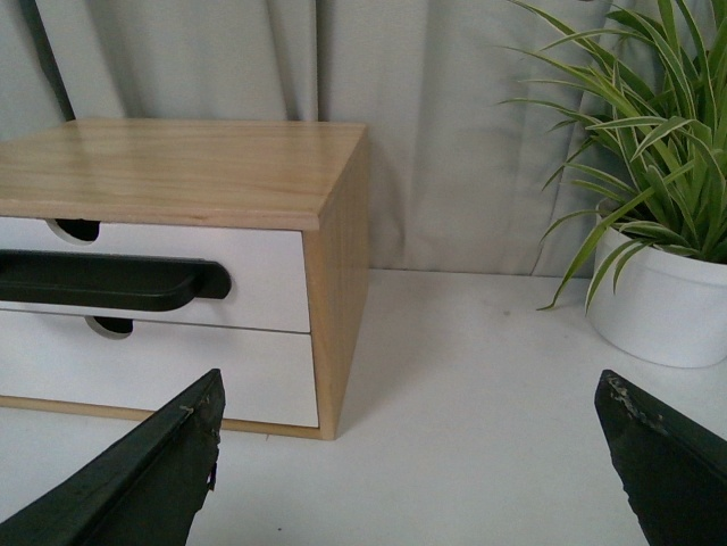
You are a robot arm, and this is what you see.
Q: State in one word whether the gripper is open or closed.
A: Open
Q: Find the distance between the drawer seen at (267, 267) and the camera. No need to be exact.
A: Measured from the camera, the drawer seen at (267, 267) is 30 cm away.
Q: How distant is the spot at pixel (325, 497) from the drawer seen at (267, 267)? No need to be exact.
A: Measured in 3D, the distance from the drawer seen at (267, 267) to the spot at pixel (325, 497) is 18 cm.
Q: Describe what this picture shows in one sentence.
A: A small wooden cabinet with white drawer fronts and a dark handle-like bar sits on a white surface beside a potted plant with long striped leaves, in front of a light grey curtain, with two dark gripper fingers in the foreground.
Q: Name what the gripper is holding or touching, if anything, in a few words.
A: Nothing
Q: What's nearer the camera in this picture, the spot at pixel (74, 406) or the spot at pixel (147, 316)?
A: Between the spot at pixel (74, 406) and the spot at pixel (147, 316), the lens is nearest to the spot at pixel (147, 316).
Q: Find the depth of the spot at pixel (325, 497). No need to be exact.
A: Relative to the camera, the spot at pixel (325, 497) sits at a depth of 34 cm.
